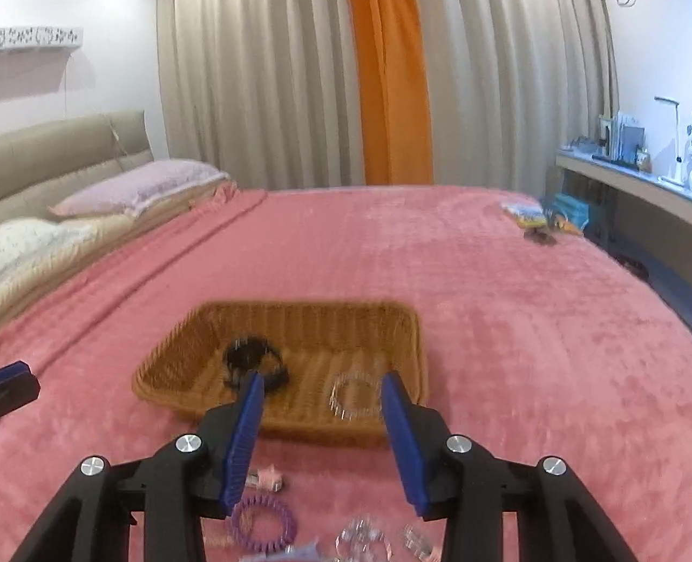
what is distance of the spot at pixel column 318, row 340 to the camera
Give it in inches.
15.9 inches

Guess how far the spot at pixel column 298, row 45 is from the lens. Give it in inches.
65.3 inches

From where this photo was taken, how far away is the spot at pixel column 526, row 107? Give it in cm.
164.7 centimetres

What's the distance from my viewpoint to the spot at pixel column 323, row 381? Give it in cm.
34.9 centimetres

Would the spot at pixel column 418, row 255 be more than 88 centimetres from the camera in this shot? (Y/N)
N

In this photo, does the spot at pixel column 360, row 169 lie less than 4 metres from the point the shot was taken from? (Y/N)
Y

